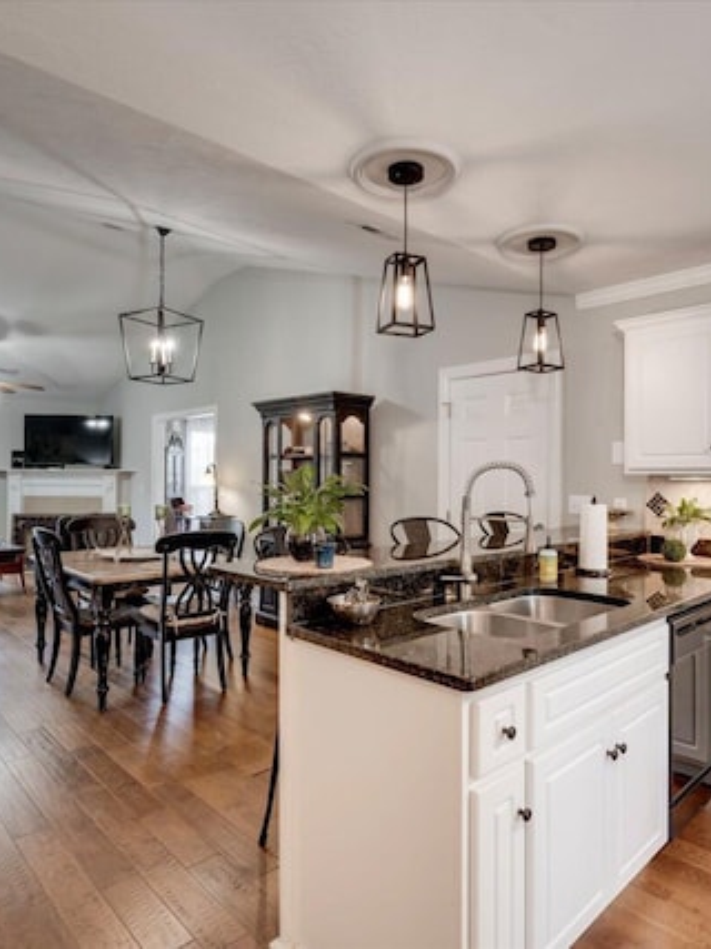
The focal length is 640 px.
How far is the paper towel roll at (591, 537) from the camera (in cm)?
280.5
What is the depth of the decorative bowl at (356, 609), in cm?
183.1
